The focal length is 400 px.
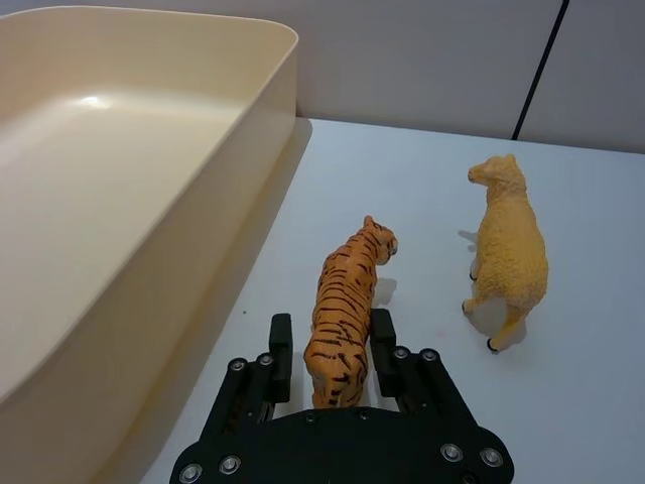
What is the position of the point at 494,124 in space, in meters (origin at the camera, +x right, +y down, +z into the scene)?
(0.151, -0.105, 0.350)

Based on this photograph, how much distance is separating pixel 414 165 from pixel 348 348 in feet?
0.666

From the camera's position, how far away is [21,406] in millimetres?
101

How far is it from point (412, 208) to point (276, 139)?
0.354ft

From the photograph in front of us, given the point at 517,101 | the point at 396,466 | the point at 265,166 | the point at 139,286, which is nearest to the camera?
the point at 396,466

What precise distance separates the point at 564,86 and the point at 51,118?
439 mm

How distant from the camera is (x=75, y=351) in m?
0.115

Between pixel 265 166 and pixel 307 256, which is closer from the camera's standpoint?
pixel 307 256

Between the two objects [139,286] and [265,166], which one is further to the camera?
[265,166]

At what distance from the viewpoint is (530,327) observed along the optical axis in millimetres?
216

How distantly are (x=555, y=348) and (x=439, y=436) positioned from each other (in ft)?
0.449

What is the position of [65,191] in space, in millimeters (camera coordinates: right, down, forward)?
(-191, -37, 289)

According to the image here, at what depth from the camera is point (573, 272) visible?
0.801ft

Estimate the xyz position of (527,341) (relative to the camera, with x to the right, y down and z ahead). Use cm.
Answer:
(10.8, 5.3, 21.0)

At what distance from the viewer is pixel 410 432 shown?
0.107 meters

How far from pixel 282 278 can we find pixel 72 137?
0.242 metres

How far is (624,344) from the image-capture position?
0.689ft

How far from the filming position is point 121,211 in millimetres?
276

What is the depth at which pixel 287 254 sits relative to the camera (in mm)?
247

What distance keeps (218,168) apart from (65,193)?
0.172 metres

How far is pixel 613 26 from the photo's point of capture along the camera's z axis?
0.287m

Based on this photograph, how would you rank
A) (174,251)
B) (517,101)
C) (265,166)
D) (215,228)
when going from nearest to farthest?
(174,251) → (215,228) → (265,166) → (517,101)

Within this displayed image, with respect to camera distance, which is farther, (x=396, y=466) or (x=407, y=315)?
(x=407, y=315)
